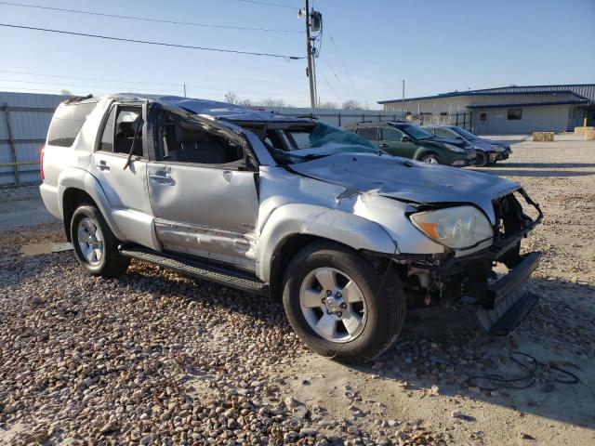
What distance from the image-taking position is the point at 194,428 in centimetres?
268

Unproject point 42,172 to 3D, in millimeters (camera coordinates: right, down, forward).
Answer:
(-3131, -622, 5805)

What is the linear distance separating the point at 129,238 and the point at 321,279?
7.82 feet

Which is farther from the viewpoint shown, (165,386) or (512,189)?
(512,189)

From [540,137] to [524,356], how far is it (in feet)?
107

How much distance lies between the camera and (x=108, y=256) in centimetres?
505

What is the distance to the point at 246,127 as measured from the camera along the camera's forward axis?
4.16 meters

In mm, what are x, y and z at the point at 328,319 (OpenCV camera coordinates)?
(223, 689, 3389)

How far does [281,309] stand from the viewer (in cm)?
431

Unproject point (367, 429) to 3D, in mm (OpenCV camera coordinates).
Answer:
(396, 1168, 2672)

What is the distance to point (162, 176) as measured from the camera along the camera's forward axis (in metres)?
4.30

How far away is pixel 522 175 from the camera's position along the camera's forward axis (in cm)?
1400

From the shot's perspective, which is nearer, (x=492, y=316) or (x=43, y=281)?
(x=492, y=316)

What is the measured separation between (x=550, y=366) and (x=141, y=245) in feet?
12.4

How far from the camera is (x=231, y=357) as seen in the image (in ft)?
11.5

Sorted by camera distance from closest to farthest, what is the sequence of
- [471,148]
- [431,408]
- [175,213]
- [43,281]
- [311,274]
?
[431,408]
[311,274]
[175,213]
[43,281]
[471,148]

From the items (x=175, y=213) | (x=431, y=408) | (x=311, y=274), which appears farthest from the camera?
(x=175, y=213)

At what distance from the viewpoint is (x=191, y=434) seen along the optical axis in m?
2.63

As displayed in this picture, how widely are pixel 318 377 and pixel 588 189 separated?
1014cm

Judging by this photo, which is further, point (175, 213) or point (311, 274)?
point (175, 213)

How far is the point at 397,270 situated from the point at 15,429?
2.54 metres

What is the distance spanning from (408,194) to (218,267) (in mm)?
1773

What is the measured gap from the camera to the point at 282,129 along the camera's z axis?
4.77m
